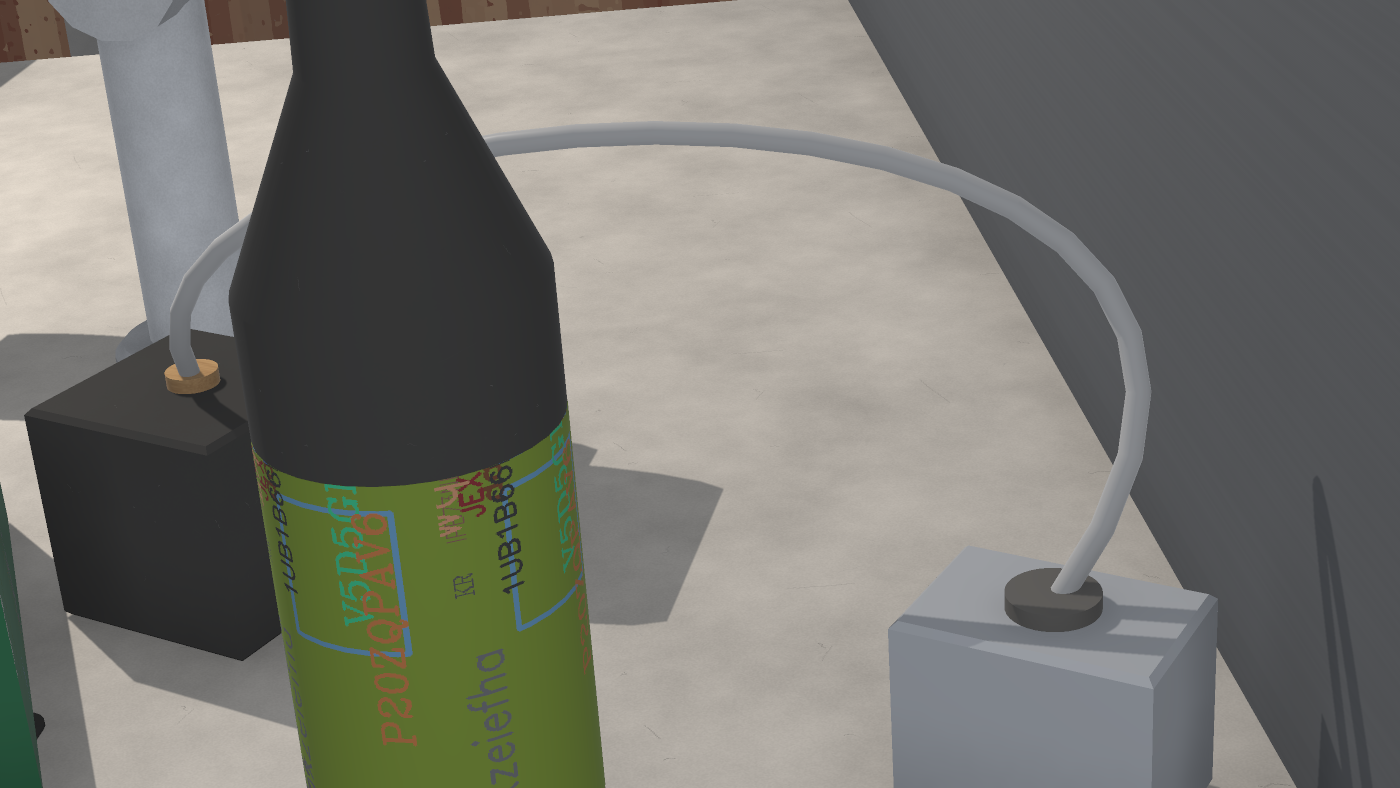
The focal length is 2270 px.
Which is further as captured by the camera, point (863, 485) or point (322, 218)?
point (863, 485)

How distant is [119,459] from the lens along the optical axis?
2.399 ft

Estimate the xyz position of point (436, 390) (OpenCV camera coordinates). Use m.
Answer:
(-0.059, -0.001, 0.504)

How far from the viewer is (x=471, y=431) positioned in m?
0.511

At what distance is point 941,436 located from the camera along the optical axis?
863mm

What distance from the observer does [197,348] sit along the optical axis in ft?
2.576

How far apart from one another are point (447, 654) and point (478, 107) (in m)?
0.803

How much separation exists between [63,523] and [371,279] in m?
0.306

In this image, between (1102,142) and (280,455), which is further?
(1102,142)

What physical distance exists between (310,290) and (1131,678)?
0.234 metres

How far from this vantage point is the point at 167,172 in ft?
2.842

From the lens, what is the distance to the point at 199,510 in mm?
721

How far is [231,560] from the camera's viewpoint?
72.7 centimetres

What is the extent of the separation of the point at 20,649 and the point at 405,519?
256 mm

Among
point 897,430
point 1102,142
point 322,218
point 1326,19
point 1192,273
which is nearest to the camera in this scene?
point 322,218

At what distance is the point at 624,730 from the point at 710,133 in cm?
18.5

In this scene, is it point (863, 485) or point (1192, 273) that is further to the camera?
point (863, 485)

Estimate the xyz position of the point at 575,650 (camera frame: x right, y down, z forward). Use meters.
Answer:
(-0.031, 0.063, 0.557)

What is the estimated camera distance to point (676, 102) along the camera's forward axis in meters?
1.282

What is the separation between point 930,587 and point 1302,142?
157mm

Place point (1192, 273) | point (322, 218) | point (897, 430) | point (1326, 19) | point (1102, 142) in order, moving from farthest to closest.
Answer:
point (897, 430), point (1102, 142), point (1192, 273), point (1326, 19), point (322, 218)

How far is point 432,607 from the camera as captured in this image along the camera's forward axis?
0.525 m

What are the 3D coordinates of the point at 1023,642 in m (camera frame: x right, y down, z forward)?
(0.086, 0.066, 0.601)
